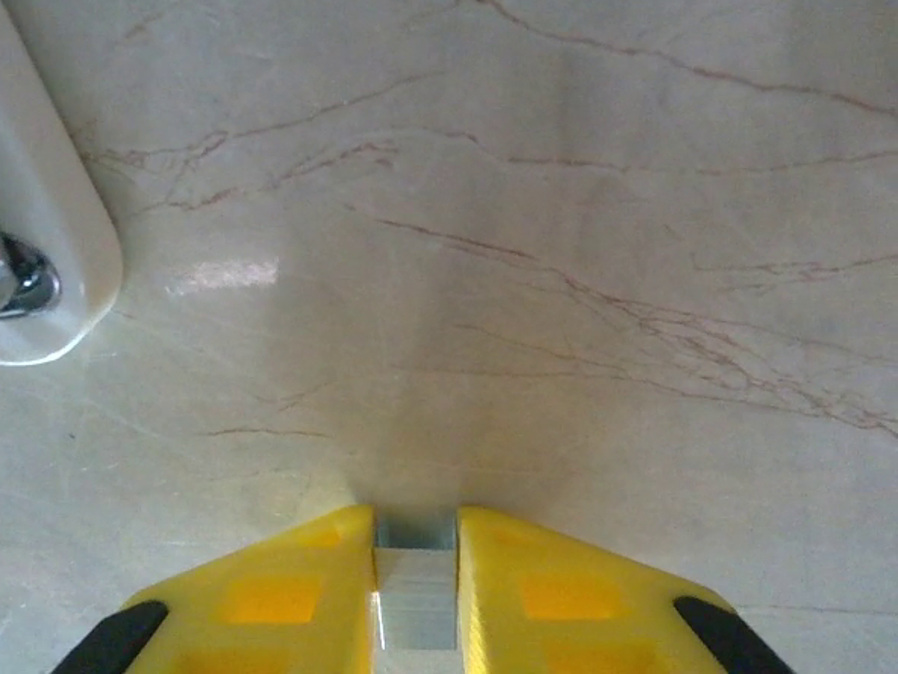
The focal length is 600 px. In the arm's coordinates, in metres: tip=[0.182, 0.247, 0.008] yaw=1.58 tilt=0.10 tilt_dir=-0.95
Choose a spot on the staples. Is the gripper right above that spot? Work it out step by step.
Staples: at (414, 606)
Spot straight below the gripper: (415, 536)
Error right in the picture: about 0.000 m
Error up in the picture: about -0.012 m
Picture right, in the arm's axes = (cos(yaw), sin(yaw)) = (cos(1.58), sin(1.58)) = (-0.009, 1.000)
Picture up, in the arm's axes = (-sin(yaw), cos(yaw)) = (-1.000, -0.009)
Move = error right * picture right + error up * picture up = 0.000 * (-0.009, 1.000) + (-0.012) * (-1.000, -0.009) = (0.012, 0.000) m
Goal = tip + move = (0.182, 0.247) + (0.012, 0.000) = (0.194, 0.247) m
Length of the move = sqrt(0.012^2 + 0.000^2) = 0.012 m
Lined up (within 0.02 m)? 0.012 < 0.02, so yes
